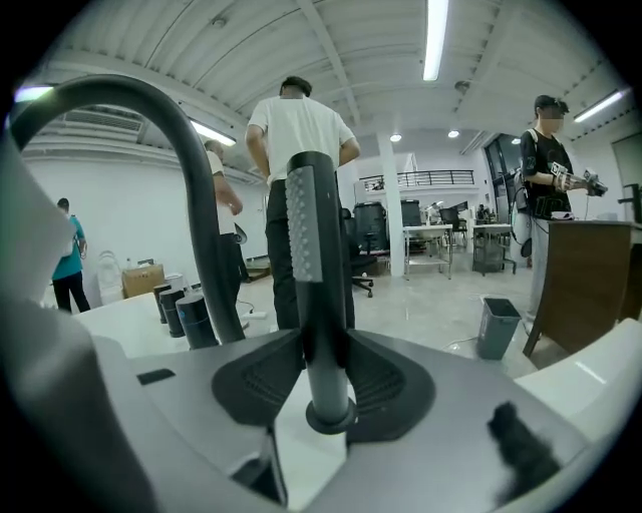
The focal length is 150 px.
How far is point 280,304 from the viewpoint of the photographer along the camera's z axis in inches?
25.05

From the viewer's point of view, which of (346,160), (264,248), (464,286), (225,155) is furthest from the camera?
(264,248)

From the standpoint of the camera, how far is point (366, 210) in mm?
2765

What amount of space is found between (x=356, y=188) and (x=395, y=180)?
1.848 meters

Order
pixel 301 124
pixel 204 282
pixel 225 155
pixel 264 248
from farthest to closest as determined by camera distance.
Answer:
pixel 264 248
pixel 225 155
pixel 301 124
pixel 204 282

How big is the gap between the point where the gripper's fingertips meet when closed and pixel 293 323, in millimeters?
583

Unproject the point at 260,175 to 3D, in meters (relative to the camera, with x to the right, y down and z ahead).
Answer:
(-1.791, -2.243, 3.714)

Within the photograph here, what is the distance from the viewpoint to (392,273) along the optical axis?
242.2cm

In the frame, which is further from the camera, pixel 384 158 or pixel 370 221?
pixel 370 221

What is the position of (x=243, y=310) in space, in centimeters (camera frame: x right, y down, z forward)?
(-97.5, 63.5, 162.5)

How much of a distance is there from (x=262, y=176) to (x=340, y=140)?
3954 millimetres

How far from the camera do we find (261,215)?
4568mm

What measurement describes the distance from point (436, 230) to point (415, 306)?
1286 millimetres

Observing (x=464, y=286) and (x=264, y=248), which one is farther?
(x=264, y=248)

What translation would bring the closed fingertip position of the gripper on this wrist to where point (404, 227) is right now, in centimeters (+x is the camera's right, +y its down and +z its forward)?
(126.5, -51.1, 211.1)

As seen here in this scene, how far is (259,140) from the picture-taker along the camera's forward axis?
53.4 centimetres

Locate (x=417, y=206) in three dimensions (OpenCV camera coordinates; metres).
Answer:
(1.745, -0.944, 2.528)

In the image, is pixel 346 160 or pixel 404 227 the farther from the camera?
pixel 404 227

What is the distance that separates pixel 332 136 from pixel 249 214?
4.199m

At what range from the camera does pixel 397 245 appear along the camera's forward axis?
232.6 centimetres

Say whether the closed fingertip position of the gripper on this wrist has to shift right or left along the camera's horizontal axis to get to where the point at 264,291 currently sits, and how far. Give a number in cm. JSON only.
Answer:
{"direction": "left", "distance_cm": 97.6}

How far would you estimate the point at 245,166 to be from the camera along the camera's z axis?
3471mm

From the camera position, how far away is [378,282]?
219.7cm

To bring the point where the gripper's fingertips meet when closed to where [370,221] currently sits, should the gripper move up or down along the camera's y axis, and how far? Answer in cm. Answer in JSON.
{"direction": "up", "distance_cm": 71.8}

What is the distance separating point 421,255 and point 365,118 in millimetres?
2733

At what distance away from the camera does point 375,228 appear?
2776mm

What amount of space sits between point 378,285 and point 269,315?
148.7 cm
